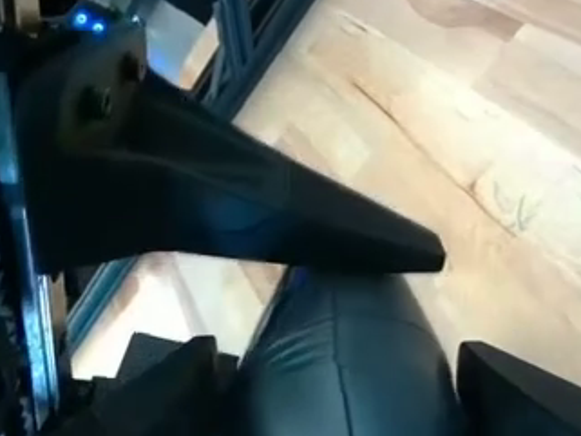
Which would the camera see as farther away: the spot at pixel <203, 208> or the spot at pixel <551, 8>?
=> the spot at pixel <551, 8>
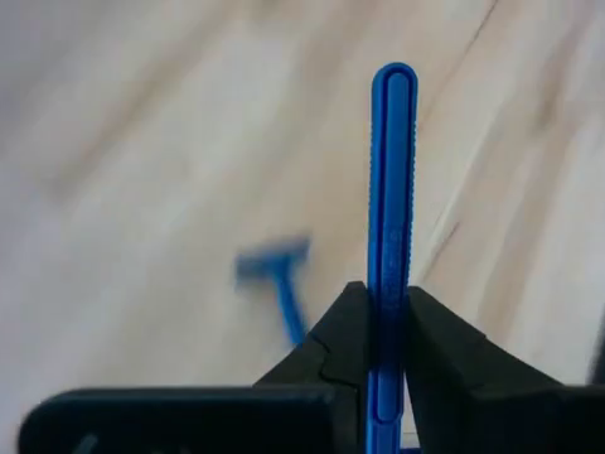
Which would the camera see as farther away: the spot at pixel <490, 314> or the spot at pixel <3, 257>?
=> the spot at pixel <490, 314>
